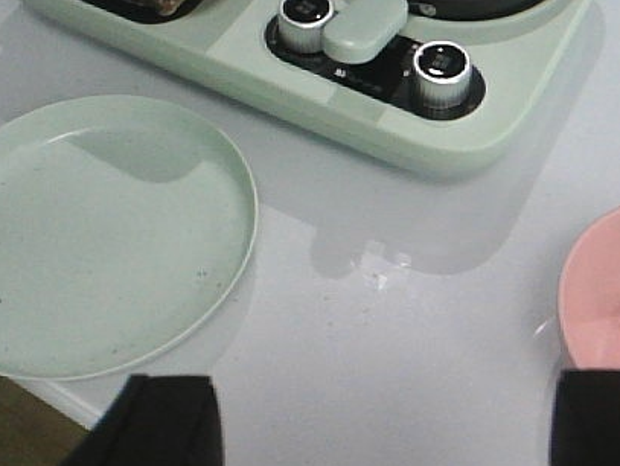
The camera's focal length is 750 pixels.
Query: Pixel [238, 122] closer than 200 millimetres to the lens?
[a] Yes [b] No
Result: [b]
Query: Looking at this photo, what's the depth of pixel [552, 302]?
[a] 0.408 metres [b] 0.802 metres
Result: [a]
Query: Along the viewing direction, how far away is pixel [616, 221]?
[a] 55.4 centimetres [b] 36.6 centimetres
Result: [b]
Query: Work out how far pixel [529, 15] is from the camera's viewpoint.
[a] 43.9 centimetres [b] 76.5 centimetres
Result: [a]
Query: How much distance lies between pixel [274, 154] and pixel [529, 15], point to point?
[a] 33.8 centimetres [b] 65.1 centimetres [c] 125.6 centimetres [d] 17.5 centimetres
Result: [d]
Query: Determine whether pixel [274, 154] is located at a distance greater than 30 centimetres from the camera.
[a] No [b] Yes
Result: [b]
